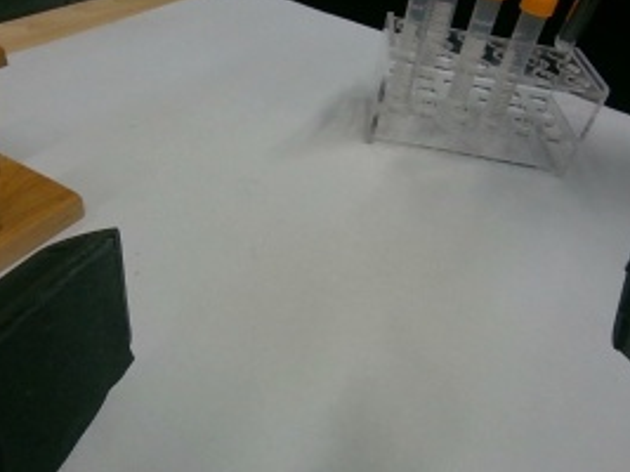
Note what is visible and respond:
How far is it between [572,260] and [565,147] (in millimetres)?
105

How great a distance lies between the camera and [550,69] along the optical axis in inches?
15.18

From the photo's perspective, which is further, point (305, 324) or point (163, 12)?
point (163, 12)

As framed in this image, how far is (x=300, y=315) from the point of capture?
0.837ft

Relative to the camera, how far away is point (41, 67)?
1.324 ft

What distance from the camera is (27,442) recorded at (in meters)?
0.065

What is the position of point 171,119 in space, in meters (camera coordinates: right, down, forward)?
(-0.105, -0.085, 0.375)

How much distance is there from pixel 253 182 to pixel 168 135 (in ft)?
0.249

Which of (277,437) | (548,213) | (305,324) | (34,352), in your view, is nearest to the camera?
(34,352)

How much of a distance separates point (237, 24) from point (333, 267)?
1.149 feet

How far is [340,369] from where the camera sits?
234 millimetres

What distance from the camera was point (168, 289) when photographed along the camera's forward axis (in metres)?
0.255

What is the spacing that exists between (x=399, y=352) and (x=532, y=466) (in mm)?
72

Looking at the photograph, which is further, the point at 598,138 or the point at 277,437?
the point at 598,138

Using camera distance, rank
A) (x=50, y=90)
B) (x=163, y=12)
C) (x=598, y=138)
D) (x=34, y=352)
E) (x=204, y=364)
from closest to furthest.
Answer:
(x=34, y=352)
(x=204, y=364)
(x=50, y=90)
(x=598, y=138)
(x=163, y=12)

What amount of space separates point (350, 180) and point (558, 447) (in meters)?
0.199

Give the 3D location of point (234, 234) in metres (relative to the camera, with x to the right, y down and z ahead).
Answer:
(-0.045, -0.001, 0.291)

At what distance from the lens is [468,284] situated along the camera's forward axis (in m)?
0.288

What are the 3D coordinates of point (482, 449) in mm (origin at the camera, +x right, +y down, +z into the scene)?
(70, 90, 214)

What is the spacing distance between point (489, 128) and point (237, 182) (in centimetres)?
19.6

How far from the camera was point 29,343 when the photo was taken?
2.58 inches

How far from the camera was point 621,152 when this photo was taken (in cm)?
44.0
